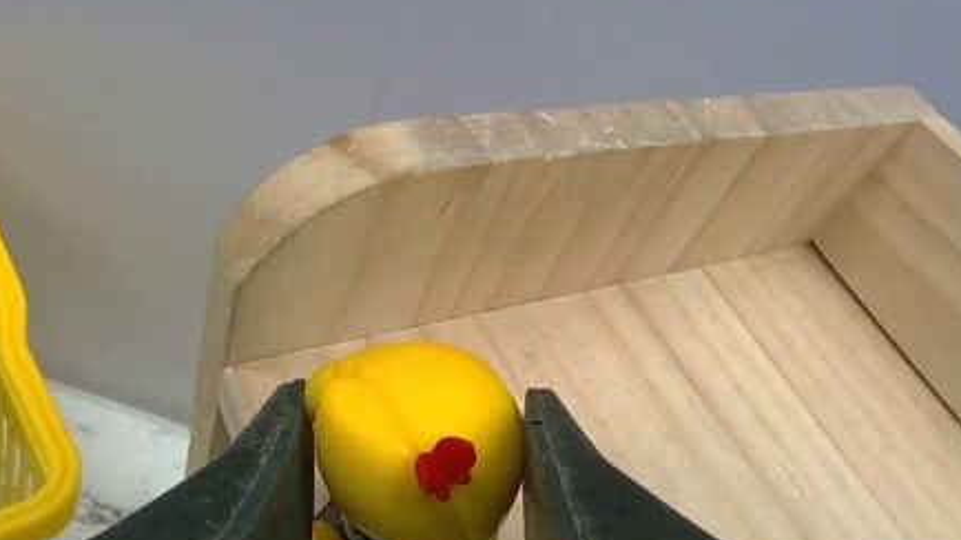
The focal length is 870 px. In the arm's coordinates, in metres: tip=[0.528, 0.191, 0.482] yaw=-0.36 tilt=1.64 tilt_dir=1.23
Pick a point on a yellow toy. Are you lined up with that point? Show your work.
Yellow toy: pixel (417, 423)
Going straight down, the gripper lands at: (424, 409)
Gap right in the image ≈ -0.005 m
Gap up in the image ≈ -0.015 m
Image right, in the arm's axes = (cos(yaw), sin(yaw)) = (cos(-0.36), sin(-0.36)) = (0.936, -0.352)
Image up, in the arm's axes = (-sin(yaw), cos(yaw)) = (0.352, 0.936)
Move = gap right · image right + gap up · image up = -0.005 · (0.936, -0.352) + (-0.015) · (0.352, 0.936) = (-0.010, -0.012) m
Target = tip + move = (0.528, 0.191) + (-0.010, -0.012) = (0.518, 0.179) m
Distance to move = √((-0.010)² + (-0.012)²) = 0.016 m
Lined up (within 0.02 m)? 0.016 < 0.02, so yes
